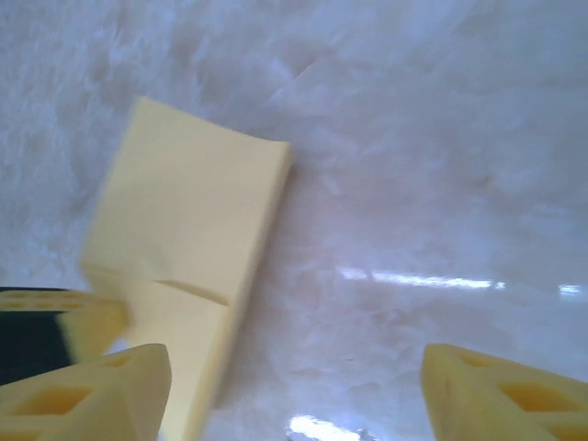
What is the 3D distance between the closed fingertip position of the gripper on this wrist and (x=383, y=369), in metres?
0.127

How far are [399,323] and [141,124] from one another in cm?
19.2

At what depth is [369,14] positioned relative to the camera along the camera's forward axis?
0.735 ft

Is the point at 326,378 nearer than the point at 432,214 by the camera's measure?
No

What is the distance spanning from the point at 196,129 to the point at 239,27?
11.8cm

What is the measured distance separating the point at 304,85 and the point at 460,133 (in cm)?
10.7

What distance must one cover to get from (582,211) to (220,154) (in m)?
0.184

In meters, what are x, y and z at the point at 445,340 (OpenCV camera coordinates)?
(0.078, 0.060, 0.186)

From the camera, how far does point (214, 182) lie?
20.9cm

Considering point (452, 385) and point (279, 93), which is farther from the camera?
point (279, 93)

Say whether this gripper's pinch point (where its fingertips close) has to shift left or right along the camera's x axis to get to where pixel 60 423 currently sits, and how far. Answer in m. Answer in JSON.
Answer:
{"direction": "left", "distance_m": 0.038}

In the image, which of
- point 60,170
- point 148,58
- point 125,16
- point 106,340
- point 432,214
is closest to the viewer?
point 106,340

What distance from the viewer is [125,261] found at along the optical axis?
0.208 metres

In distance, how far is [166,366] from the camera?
0.092m

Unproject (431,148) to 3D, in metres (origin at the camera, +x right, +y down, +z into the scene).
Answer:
(0.076, -0.042, 0.199)

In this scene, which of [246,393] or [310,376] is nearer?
[310,376]

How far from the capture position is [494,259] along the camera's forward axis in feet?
0.585

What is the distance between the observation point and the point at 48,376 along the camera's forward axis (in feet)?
0.236

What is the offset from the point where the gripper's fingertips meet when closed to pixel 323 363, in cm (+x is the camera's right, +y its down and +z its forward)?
(1.7, 4.9, 12.6)

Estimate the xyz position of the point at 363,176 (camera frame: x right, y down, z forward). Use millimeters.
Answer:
(41, -29, 217)

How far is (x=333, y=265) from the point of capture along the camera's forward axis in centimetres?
22.1

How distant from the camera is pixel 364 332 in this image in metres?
0.208

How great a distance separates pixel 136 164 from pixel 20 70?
1.302 ft

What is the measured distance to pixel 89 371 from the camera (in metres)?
0.074

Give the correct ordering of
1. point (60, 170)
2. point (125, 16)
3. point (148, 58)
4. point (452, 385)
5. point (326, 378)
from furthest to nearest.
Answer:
1. point (60, 170)
2. point (125, 16)
3. point (148, 58)
4. point (326, 378)
5. point (452, 385)

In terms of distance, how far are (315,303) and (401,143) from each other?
109 mm

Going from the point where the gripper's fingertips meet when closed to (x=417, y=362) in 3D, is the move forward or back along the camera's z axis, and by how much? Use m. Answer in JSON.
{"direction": "forward", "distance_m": 0.099}
